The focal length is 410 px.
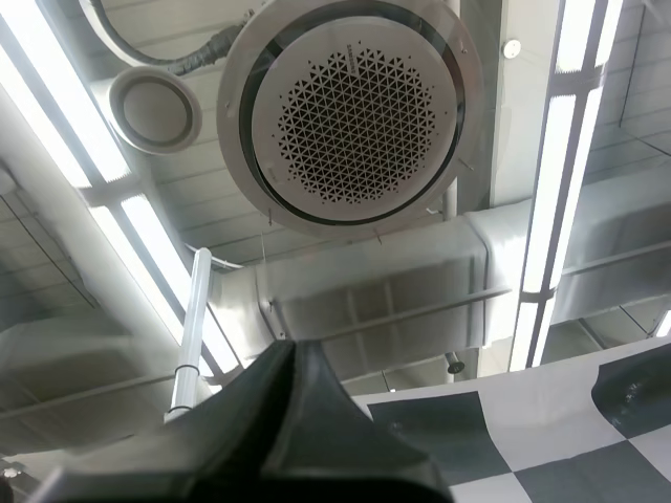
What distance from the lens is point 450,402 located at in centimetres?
54.9

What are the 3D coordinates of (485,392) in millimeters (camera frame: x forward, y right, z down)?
(545, 192, 191)

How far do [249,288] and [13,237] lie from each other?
1.364 m

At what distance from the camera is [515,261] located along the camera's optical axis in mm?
2286

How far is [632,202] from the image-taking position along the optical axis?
2.255m

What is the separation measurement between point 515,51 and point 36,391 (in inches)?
114.99

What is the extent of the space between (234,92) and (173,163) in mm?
893

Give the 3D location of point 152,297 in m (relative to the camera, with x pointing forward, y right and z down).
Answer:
(1.799, -0.843, 0.206)

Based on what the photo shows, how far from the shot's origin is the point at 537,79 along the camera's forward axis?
2.006 metres

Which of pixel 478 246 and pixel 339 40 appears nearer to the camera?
pixel 339 40

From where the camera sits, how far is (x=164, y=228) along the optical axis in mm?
1640

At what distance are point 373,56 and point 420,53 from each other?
16.8cm

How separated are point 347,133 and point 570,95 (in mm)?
839

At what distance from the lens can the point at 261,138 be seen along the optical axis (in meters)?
1.512

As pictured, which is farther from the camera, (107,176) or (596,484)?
(107,176)

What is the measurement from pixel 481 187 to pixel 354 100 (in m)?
1.232

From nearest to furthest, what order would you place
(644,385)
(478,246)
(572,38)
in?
1. (644,385)
2. (572,38)
3. (478,246)

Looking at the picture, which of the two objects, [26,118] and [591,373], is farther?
[26,118]

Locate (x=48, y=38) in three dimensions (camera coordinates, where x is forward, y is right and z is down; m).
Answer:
(1.182, -0.860, -0.622)

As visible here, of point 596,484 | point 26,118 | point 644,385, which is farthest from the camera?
point 26,118

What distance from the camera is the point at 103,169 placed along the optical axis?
1433mm

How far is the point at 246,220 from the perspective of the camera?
7.922ft

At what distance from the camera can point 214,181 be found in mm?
2228
